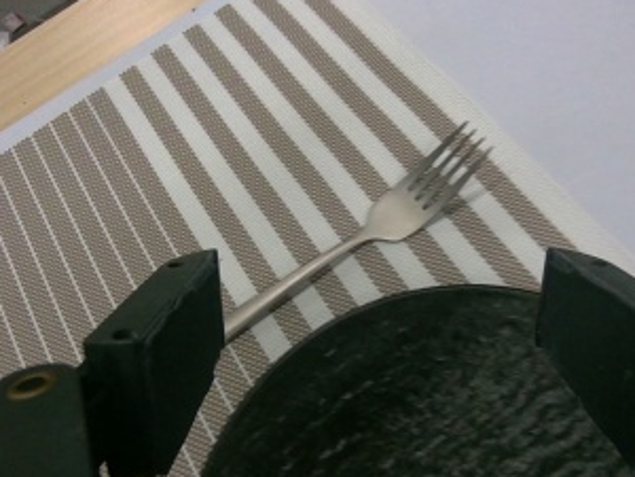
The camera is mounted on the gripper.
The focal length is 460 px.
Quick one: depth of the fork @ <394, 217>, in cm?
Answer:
21.2 cm
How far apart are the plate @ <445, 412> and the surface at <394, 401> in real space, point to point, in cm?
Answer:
2.0 cm
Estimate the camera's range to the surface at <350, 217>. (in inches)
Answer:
8.6 in
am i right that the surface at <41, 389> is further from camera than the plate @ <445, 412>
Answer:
nope
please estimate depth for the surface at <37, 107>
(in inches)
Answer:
11.8 in
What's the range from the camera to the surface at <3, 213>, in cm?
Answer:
25.9 cm
